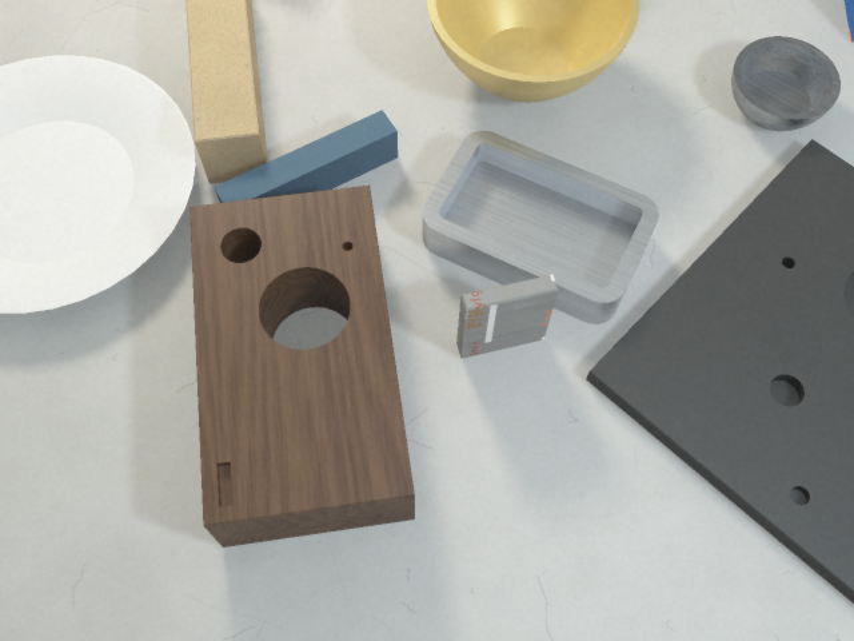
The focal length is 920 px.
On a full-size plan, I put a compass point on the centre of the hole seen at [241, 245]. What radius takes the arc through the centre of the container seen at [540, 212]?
0.143 m.

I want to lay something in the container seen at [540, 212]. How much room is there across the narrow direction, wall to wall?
0.050 m.

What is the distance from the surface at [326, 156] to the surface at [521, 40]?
0.140 m.

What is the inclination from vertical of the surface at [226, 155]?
0°.

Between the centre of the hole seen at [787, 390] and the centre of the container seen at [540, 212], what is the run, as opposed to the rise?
0.141 m.

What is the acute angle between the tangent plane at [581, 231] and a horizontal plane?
0°.

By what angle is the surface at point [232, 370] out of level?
0°.

